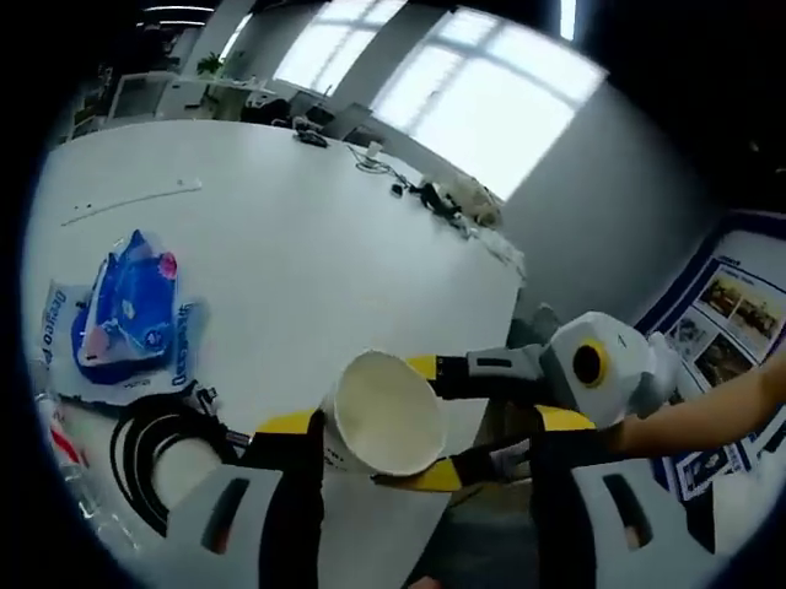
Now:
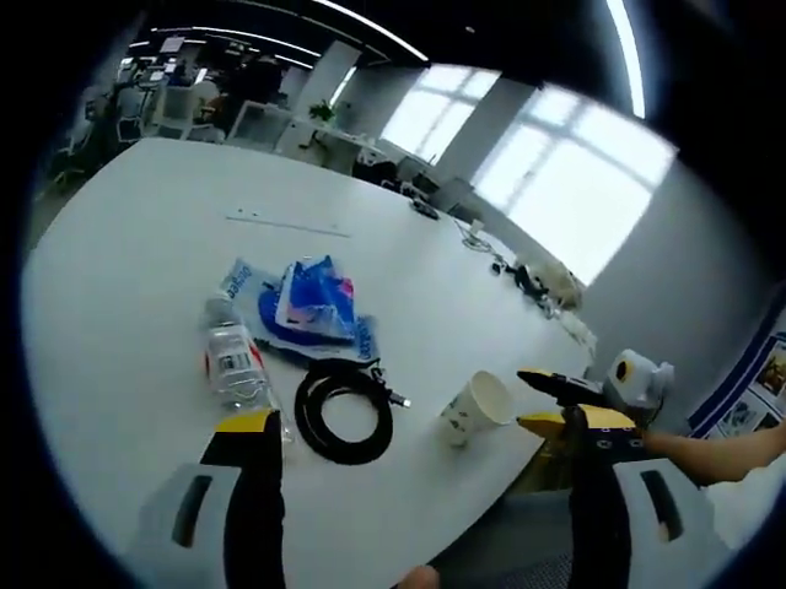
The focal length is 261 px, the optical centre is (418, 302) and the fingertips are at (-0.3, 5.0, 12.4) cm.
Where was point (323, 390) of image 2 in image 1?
[145, 450]
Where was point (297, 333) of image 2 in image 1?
[104, 369]
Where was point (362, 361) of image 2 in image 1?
[177, 388]
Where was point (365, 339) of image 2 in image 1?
[183, 346]
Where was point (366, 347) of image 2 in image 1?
[183, 362]
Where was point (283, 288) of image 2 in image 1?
[91, 304]
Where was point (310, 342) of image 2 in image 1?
[121, 377]
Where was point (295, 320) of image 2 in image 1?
[93, 355]
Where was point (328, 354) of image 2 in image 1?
[137, 390]
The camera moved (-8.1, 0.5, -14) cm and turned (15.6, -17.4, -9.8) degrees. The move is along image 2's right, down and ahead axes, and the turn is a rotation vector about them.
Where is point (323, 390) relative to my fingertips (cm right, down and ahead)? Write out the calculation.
In image 1: (145, 450)
Lens distortion: too large to triangulate
Depth by eye ≈ 24.8 cm
Right of the camera ≈ -9.9 cm
Down from the camera ≈ 9.2 cm
From the fingertips = (right, down, depth) - fingertips = (-9.9, 9.2, 24.8) - (-0.3, 5.0, 12.4) = (-9.6, 4.2, 12.4) cm
Between the fingers? no
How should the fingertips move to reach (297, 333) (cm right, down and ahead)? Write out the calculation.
In image 1: (104, 369)
Lens distortion: too large to triangulate
Depth by eye ≈ 27.4 cm
Right of the camera ≈ -13.8 cm
Down from the camera ≈ 3.5 cm
From the fingertips = (right, down, depth) - fingertips = (-13.8, 3.5, 27.4) - (-0.3, 5.0, 12.4) = (-13.5, -1.5, 15.0) cm
Between the fingers? no
